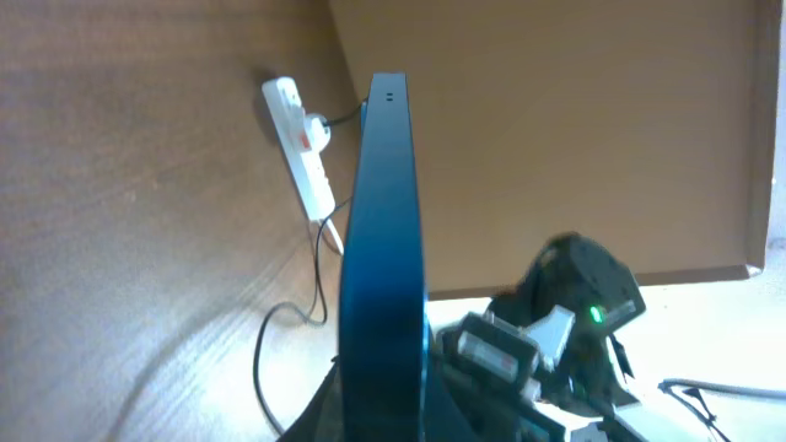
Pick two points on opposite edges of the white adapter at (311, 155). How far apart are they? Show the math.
Actual size ≈ 20.5 cm
Opposite edges: (284, 77), (331, 210)
Apparent size = √((331 − 284)² + (210 − 77)²) = 141 px
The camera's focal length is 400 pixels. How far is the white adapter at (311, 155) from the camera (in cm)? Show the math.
Distance = focal length × actual size / apparent size = 400 × 20.5 / 141 = 58.2 cm
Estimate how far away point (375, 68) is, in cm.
89.9
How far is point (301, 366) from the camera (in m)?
0.52
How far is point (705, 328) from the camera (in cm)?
234.7
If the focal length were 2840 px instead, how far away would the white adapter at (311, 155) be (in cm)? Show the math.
Distance = focal length × actual size / apparent size = 2840 × 20.5 / 141 = 412.9 cm
